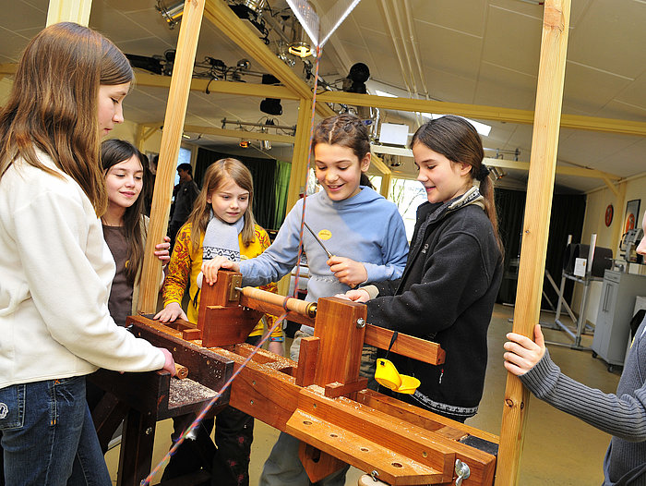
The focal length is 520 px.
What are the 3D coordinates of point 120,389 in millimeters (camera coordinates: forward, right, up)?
(1133, -443, -320)

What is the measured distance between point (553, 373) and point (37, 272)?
896 millimetres

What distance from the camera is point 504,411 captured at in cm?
92

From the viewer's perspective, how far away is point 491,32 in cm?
383

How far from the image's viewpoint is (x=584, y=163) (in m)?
7.89

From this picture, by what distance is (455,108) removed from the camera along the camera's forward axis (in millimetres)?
5004

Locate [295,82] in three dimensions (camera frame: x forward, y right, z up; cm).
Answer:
(505, -27, 156)

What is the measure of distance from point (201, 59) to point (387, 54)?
96.3 inches

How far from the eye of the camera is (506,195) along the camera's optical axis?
38.7 feet

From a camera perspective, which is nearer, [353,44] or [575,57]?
[575,57]

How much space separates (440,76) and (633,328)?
311 centimetres

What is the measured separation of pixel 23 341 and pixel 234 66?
243 inches

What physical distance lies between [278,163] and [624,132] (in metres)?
10.7

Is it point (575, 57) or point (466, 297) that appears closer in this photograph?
point (466, 297)

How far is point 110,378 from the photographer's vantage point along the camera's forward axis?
1156 mm

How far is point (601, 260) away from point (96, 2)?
258 inches

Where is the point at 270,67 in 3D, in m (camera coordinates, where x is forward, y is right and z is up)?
(4.48, -0.45, 1.52)

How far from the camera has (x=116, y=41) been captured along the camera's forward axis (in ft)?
18.9

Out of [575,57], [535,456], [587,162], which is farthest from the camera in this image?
[587,162]

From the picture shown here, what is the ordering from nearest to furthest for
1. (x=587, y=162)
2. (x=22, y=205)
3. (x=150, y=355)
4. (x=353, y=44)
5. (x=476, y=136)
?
(x=22, y=205)
(x=150, y=355)
(x=476, y=136)
(x=353, y=44)
(x=587, y=162)

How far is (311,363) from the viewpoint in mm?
1051

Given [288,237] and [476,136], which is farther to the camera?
[288,237]

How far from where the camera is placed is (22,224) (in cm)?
85
